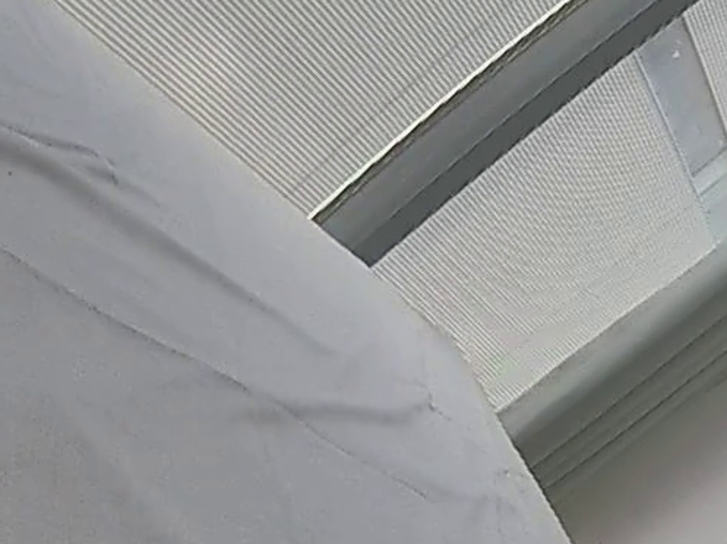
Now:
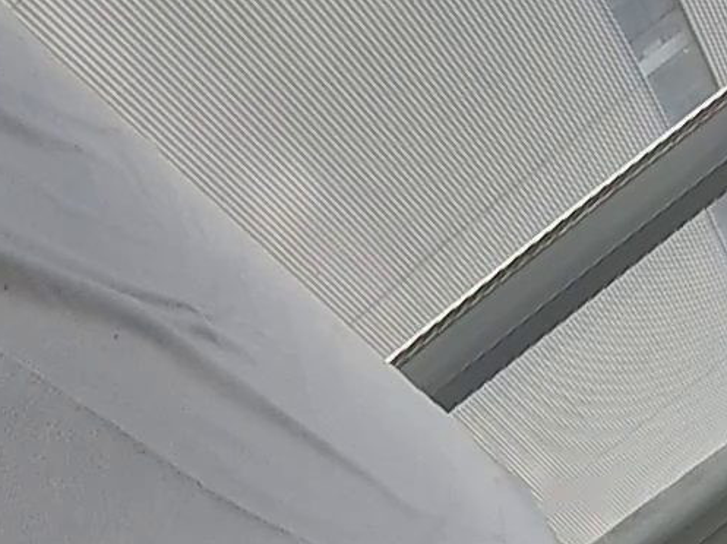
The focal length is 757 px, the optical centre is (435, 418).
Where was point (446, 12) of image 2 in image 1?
out of view
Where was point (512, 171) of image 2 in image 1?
[430, 20]
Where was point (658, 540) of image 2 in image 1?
[586, 389]
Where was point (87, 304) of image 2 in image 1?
out of view
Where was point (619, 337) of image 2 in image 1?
[543, 188]
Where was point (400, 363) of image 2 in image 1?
[320, 219]
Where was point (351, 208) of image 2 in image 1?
[265, 60]
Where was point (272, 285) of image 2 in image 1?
[183, 136]
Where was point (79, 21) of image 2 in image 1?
out of view
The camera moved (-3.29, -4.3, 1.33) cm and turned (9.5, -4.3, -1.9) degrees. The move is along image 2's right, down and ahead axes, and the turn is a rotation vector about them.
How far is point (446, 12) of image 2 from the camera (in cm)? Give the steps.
Match in image 1: out of view, so can't triangulate
Depth ≈ 114.5 cm
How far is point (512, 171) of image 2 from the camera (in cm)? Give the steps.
Match in image 1: (430, 20)
Lens distortion: too large to triangulate
Depth ≈ 136.6 cm
